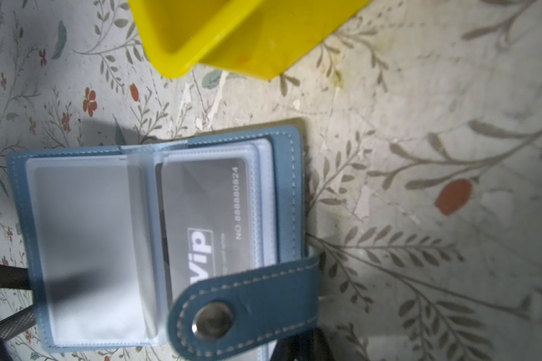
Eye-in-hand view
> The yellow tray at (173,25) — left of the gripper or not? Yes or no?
Yes.
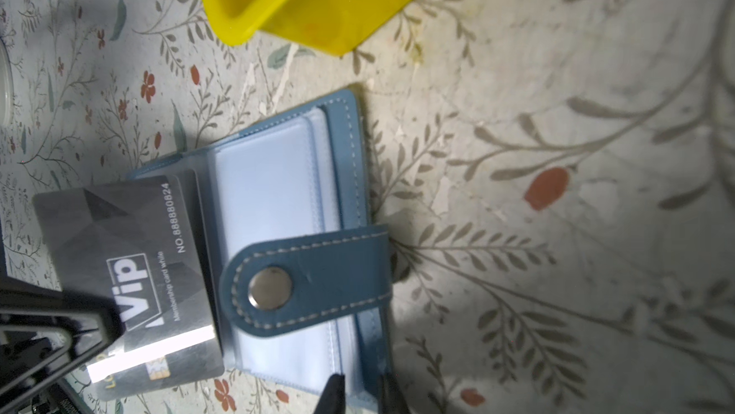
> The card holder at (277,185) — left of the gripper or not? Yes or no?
Yes.
